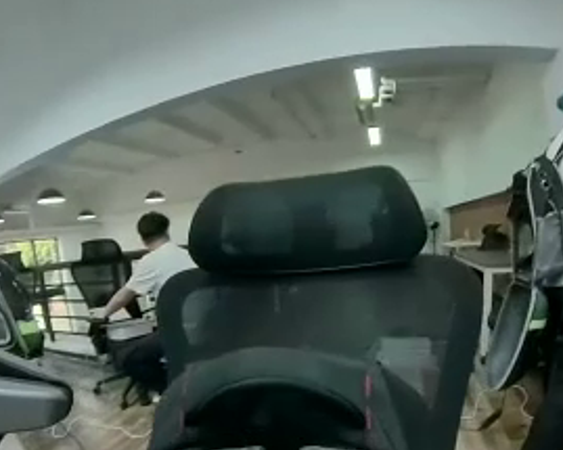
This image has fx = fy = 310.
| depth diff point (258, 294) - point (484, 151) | -307.0 centimetres |
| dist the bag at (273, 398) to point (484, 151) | 431.0 centimetres |
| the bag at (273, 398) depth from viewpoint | 21.2 centimetres |
